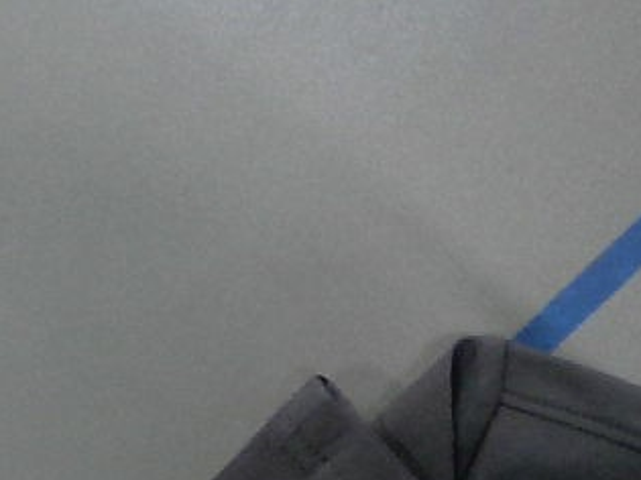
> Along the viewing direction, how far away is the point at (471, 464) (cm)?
26 centimetres
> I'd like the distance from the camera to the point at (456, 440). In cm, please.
26 centimetres
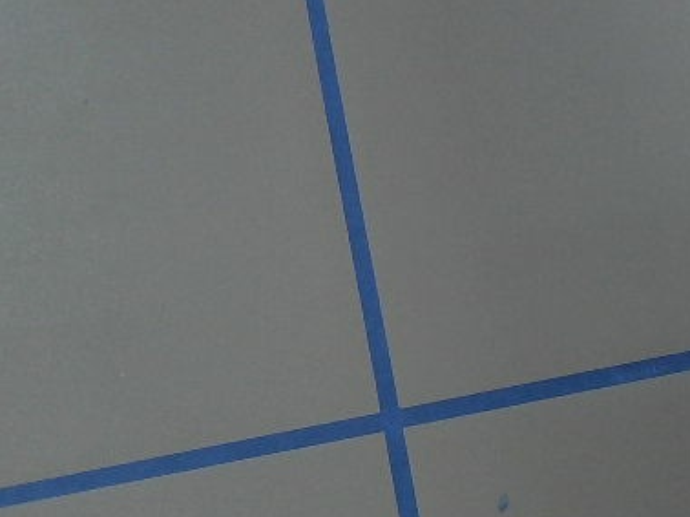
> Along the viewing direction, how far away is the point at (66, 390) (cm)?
47 centimetres
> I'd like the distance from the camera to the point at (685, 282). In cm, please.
43 centimetres
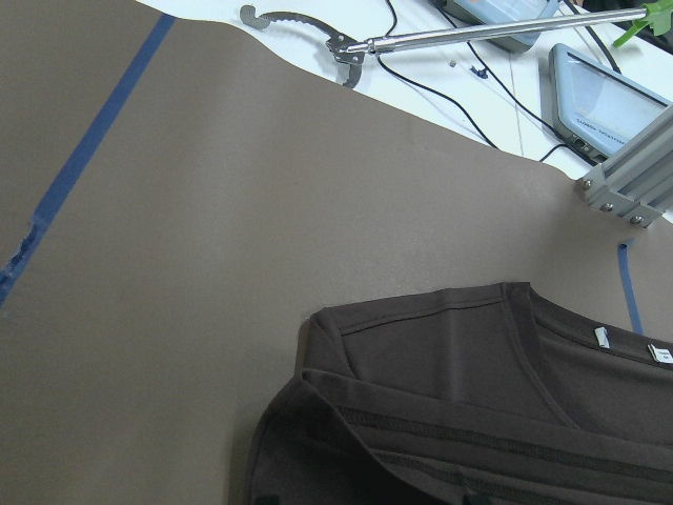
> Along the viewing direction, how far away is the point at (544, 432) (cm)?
29 centimetres
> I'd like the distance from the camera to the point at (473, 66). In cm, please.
69 centimetres
